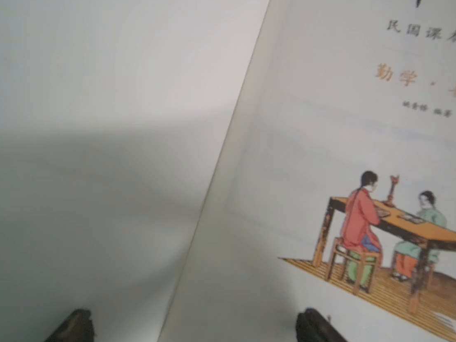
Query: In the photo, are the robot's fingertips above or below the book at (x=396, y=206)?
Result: below
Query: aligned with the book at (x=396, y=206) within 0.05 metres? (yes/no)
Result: no
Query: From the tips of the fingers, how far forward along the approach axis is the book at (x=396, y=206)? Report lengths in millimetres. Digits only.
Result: 25
